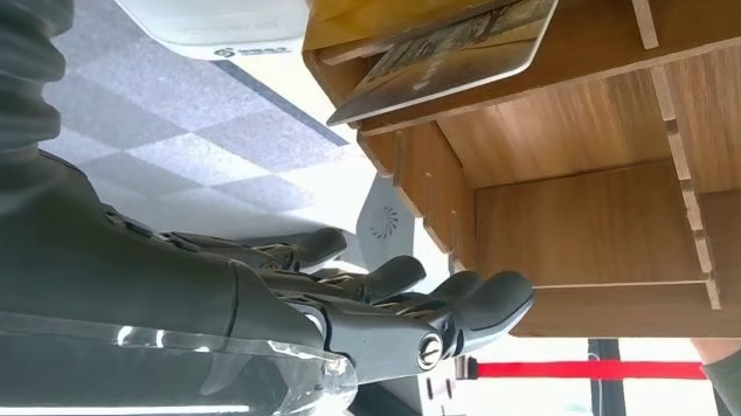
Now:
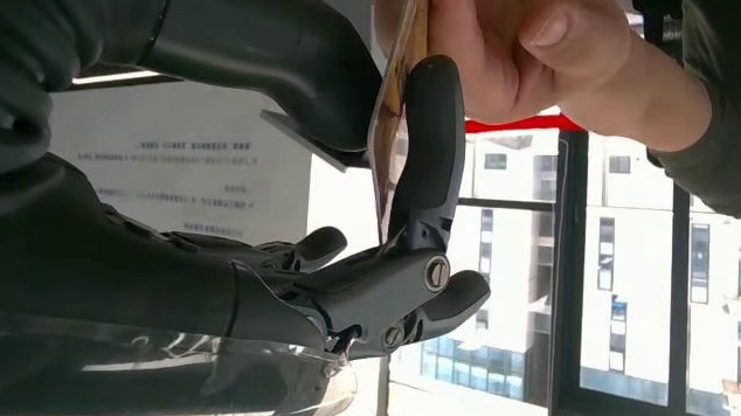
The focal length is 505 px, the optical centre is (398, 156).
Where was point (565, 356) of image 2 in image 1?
out of view
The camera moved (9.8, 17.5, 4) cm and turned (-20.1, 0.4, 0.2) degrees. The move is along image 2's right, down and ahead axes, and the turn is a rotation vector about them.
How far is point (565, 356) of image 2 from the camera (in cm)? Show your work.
Same point in image 1: out of view, so can't triangulate
Depth by eye ≈ 297.4 cm
